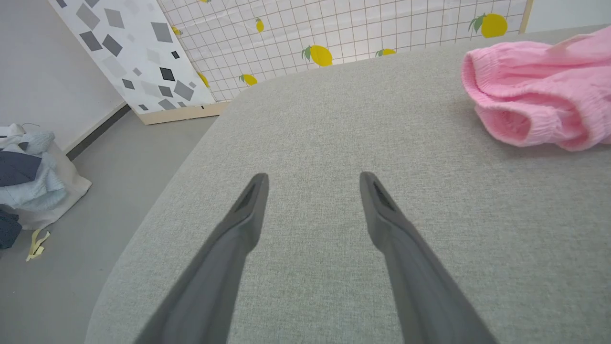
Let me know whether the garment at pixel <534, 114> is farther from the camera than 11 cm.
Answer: Yes.
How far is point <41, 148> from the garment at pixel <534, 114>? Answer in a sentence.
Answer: distance from point <41, 148> to the garment at pixel <534, 114> is roughly 144.1 cm
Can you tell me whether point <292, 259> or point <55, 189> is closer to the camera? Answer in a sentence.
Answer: Depth-wise, of point <292, 259> and point <55, 189>, the nearer is point <292, 259>.
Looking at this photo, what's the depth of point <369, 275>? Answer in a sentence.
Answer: Along the camera's viewing axis, point <369, 275> is 16.8 cm out.
